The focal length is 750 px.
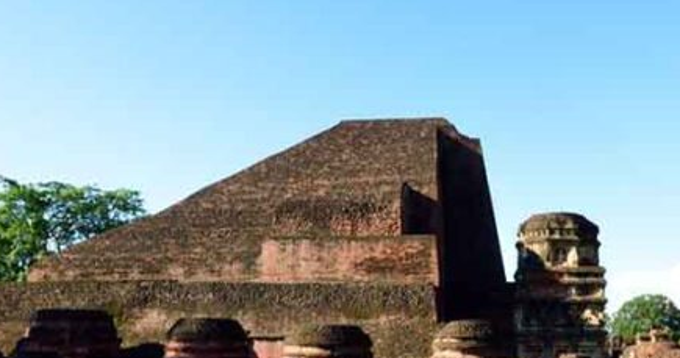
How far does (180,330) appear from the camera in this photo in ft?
43.9

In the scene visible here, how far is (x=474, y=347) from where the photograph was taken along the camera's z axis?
12.6m

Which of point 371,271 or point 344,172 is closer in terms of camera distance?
point 371,271

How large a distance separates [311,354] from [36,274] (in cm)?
1670

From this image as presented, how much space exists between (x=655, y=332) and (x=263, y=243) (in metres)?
12.2

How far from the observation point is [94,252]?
27256 mm

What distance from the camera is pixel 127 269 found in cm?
2649

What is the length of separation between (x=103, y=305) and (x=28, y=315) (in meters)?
2.26

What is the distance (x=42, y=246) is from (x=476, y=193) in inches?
843

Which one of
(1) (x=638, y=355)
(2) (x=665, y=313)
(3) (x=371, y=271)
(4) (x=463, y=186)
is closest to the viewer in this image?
(1) (x=638, y=355)

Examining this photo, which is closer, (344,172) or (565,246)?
(565,246)

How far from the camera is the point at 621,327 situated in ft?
195

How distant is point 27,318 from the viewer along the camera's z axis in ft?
75.1

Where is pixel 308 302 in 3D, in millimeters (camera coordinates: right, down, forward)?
(-827, 3496, 20909)

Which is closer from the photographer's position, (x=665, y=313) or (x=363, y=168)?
(x=363, y=168)

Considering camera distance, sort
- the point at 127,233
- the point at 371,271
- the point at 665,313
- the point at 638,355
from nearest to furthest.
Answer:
1. the point at 638,355
2. the point at 371,271
3. the point at 127,233
4. the point at 665,313

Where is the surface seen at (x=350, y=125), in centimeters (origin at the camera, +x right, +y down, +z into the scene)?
(60, -229, 3426)

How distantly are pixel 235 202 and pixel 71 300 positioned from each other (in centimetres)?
831

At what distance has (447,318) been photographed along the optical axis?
2249cm

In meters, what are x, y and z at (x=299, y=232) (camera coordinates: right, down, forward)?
(-1.22, 1.73, 23.85)

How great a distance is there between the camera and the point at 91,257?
27070mm

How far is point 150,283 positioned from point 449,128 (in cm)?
1705

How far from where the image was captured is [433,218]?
27340 millimetres
